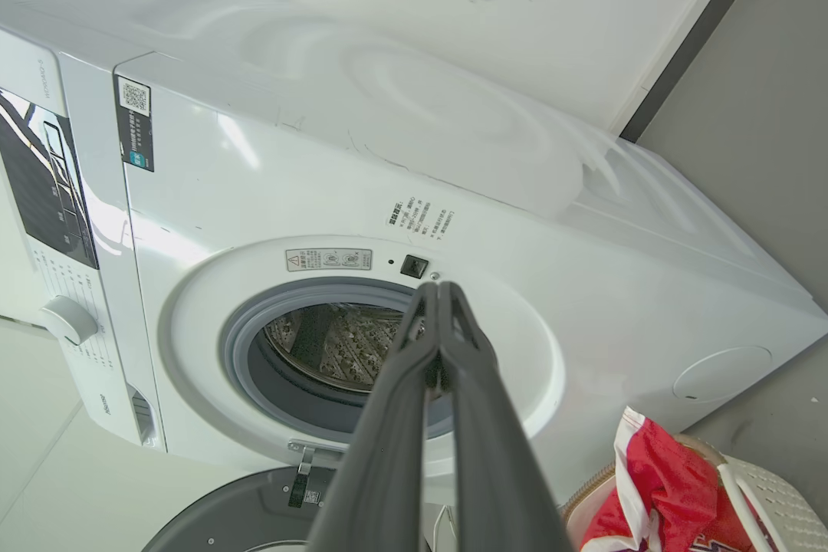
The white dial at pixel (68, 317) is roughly 54 millimeters across.
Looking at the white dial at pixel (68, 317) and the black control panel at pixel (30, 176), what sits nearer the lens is the black control panel.
